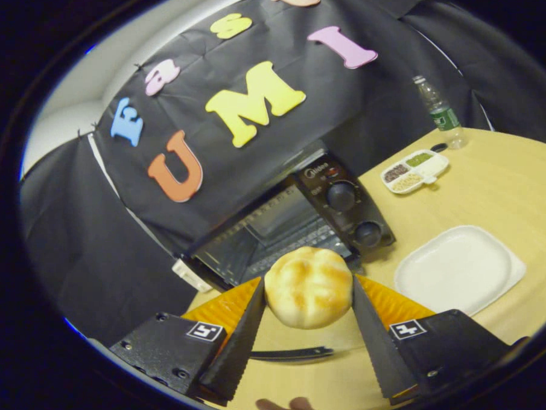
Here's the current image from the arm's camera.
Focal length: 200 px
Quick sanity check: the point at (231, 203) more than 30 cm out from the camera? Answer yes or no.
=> yes
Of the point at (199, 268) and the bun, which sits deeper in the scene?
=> point at (199, 268)
